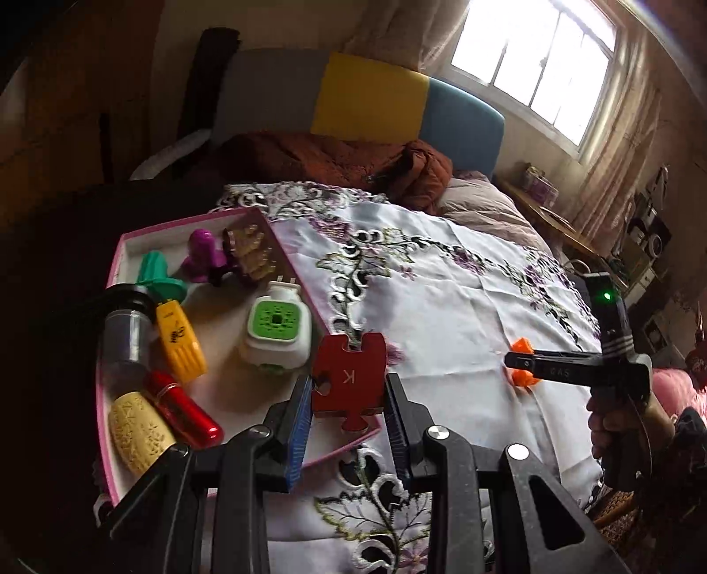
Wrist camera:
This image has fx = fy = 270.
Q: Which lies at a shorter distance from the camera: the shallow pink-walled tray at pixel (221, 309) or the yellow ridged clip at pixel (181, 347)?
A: The yellow ridged clip.
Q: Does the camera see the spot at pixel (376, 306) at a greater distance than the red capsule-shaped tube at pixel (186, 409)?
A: Yep.
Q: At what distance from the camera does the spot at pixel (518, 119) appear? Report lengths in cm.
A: 95.0 cm.
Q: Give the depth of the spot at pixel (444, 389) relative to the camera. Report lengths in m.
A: 0.233 m.
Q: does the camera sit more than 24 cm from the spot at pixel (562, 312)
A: Yep.
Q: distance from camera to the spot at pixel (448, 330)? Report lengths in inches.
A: 11.4 in.
